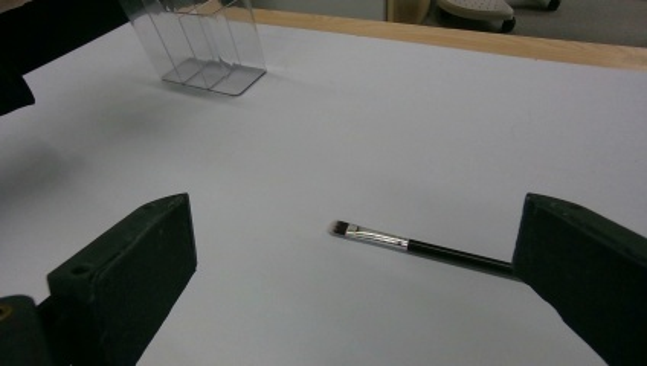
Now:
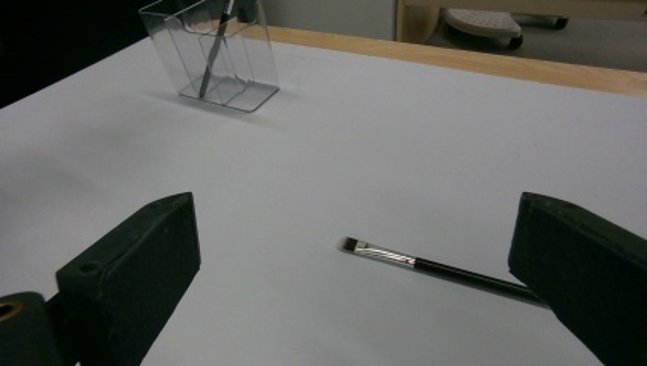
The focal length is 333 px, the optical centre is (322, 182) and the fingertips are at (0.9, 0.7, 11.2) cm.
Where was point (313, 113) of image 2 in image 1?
[302, 95]
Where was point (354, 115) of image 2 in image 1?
[344, 96]
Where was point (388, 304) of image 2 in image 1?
[381, 288]
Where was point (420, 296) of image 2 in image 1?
[413, 279]
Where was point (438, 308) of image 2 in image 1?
[432, 291]
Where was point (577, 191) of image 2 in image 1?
[574, 169]
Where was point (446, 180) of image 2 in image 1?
[439, 161]
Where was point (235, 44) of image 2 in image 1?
[219, 28]
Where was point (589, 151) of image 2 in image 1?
[586, 128]
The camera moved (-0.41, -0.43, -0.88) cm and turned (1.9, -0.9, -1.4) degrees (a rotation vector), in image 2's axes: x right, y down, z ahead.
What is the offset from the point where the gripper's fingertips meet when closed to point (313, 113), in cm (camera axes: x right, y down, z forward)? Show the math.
In image 1: (302, 95)
Lens distortion: small
With the camera's turn undone = (302, 95) rotated by (-1.9, 0.9, 1.4) degrees = (309, 106)
Shift in y = 106 - 113 = -7 px, too small to triangulate
Depth ≈ 35.6 cm
Right of the camera = (x - centre x) × depth / focal length = (313 - 322) × 35.6 / 333 = -1.0 cm
Down from the camera = (y - centre y) × depth / focal length = (113 - 182) × 35.6 / 333 = -7.4 cm
Offset = (right, down, depth) - fingertips = (-1.0, -7.4, 35.6) - (0.9, 0.7, 11.2) = (-1.9, -8.1, 24.4) cm
If I closed now, would that point be between the fingertips? no
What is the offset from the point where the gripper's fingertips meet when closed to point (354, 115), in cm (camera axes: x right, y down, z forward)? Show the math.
In image 1: (344, 96)
Lens distortion: small
With the camera's turn undone = (344, 96) rotated by (-1.9, 0.9, 1.4) degrees = (351, 108)
Shift in y = 108 - 115 = -7 px, too small to triangulate
Depth ≈ 34.4 cm
Right of the camera = (x - centre x) × depth / focal length = (354 - 322) × 34.4 / 333 = 3.3 cm
Down from the camera = (y - centre y) × depth / focal length = (115 - 182) × 34.4 / 333 = -6.9 cm
Offset = (right, down, depth) - fingertips = (3.3, -6.9, 34.4) - (0.9, 0.7, 11.2) = (2.4, -7.6, 23.2) cm
If I closed now, would that point be between the fingertips? no
